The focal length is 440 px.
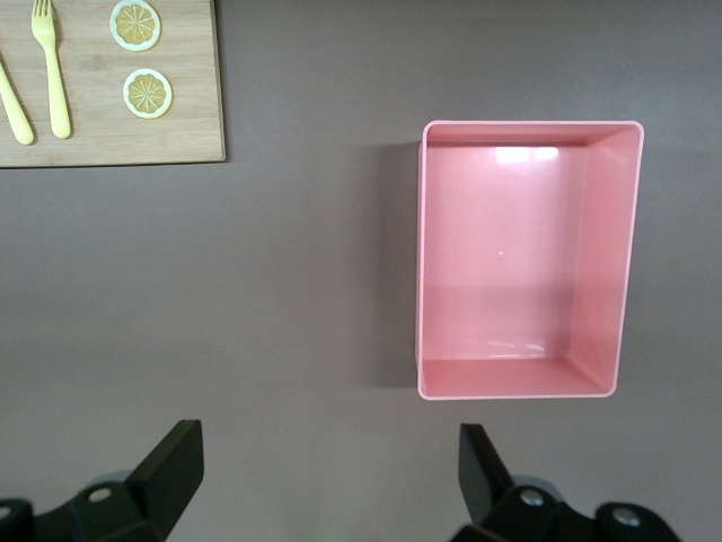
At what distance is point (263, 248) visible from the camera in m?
0.59

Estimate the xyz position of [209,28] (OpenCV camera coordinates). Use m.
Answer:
(-0.190, -0.299, 0.531)

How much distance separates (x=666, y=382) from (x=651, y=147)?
0.34 metres

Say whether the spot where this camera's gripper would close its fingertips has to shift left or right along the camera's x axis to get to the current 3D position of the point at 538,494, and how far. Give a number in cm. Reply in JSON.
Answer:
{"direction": "right", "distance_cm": 5.3}

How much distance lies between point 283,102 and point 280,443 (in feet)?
1.57

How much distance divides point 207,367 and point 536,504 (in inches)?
23.12

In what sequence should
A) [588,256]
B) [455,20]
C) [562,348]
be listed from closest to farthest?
[455,20], [588,256], [562,348]

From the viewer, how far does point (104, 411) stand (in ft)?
2.07

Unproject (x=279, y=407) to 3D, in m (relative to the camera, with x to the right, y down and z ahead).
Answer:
(-0.123, 0.194, 0.632)

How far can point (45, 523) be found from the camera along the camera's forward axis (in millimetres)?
102

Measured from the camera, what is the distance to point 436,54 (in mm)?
547

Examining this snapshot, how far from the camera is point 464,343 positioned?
0.62 m

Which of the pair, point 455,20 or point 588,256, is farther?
point 588,256

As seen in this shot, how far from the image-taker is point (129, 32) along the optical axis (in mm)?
530

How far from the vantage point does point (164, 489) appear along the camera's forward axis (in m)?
0.12

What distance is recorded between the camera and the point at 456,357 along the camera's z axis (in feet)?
2.04

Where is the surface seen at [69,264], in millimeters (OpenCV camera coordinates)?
(-402, -11, 591)

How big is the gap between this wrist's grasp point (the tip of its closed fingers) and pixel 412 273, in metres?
0.45

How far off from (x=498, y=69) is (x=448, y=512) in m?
0.64

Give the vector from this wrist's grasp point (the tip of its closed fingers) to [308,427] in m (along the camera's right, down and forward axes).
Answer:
(-0.070, 0.167, 0.474)

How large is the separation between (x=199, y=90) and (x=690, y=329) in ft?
2.44

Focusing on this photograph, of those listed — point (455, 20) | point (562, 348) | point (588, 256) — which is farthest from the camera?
point (562, 348)

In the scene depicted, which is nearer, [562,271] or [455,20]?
[455,20]

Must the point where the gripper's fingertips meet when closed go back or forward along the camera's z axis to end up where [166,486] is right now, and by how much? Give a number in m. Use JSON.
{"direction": "back", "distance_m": 0.043}

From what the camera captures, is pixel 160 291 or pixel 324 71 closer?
pixel 324 71

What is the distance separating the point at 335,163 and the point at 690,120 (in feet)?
1.53

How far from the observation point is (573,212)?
587 mm
